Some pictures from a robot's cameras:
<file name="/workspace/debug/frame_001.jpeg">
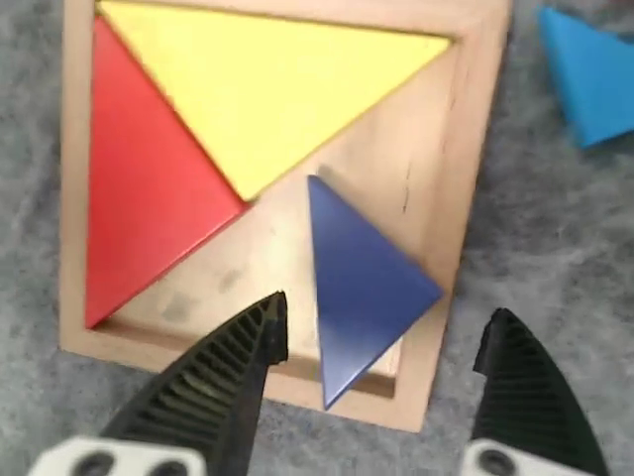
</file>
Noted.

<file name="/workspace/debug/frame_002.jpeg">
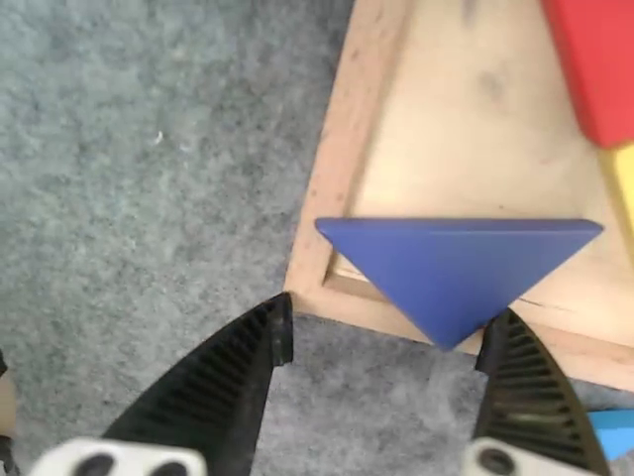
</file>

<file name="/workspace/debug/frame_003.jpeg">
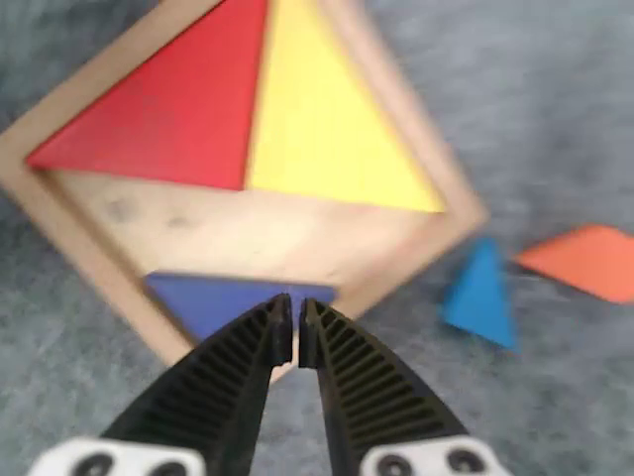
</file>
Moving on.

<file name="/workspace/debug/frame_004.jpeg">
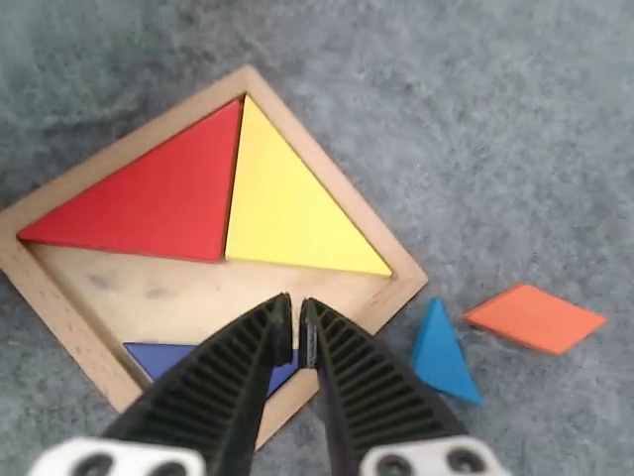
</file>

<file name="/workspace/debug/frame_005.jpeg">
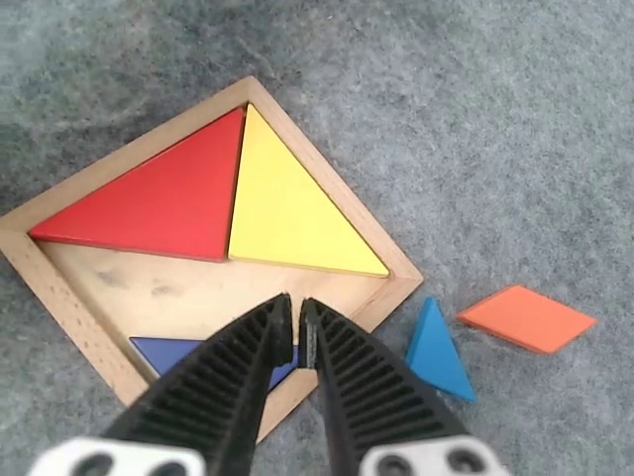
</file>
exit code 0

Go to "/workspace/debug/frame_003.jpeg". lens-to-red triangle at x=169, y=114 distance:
14 cm
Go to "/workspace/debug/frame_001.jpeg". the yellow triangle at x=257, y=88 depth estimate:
12 cm
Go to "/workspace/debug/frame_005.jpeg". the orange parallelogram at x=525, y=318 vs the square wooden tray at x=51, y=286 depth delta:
5 cm
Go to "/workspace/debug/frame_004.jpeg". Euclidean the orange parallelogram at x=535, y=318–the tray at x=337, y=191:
10 cm
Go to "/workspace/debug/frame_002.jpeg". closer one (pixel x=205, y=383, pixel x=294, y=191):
pixel x=205, y=383
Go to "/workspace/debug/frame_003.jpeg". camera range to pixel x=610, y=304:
19 cm
